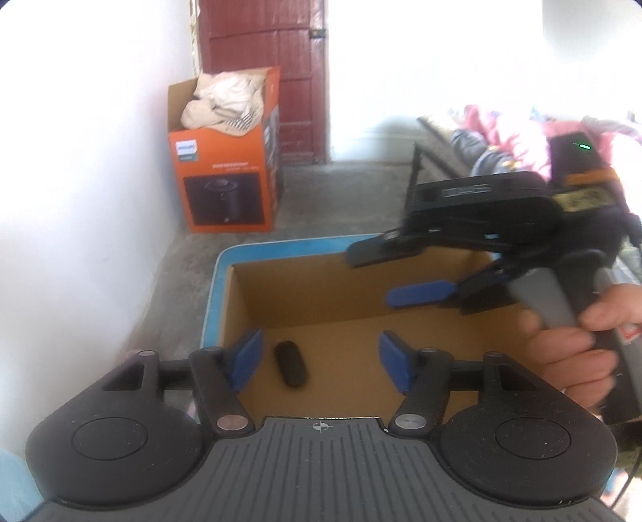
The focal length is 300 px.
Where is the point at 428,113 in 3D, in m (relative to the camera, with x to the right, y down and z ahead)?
(0.455, -0.644, 1.117)

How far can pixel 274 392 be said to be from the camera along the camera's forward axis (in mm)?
297

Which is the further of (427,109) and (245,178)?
(427,109)

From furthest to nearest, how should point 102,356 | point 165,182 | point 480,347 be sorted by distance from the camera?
1. point 165,182
2. point 102,356
3. point 480,347

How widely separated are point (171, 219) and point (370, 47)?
148.2cm

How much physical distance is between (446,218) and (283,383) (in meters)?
0.252

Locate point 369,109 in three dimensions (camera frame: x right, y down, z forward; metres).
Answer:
(0.300, -0.978, 1.714)

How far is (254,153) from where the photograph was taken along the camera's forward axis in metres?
1.099

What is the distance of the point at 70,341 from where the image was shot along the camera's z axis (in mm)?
572

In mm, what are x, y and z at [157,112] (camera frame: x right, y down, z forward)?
(-724, -670, 1058)

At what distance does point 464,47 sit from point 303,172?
1.391 meters

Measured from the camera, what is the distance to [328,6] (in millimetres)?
1266

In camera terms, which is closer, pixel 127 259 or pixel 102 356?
pixel 102 356

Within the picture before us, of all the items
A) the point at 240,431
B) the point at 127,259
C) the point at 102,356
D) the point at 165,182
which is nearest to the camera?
the point at 240,431

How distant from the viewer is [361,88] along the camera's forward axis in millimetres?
1625

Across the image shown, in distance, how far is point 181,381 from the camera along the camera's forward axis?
8.6 cm

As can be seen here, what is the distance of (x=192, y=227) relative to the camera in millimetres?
1329

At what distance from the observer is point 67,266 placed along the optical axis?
58.8 cm

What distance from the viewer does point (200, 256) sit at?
1.233m

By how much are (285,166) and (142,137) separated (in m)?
1.053

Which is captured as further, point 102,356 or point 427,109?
point 427,109

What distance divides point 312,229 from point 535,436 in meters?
1.335

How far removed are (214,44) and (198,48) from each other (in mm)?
100
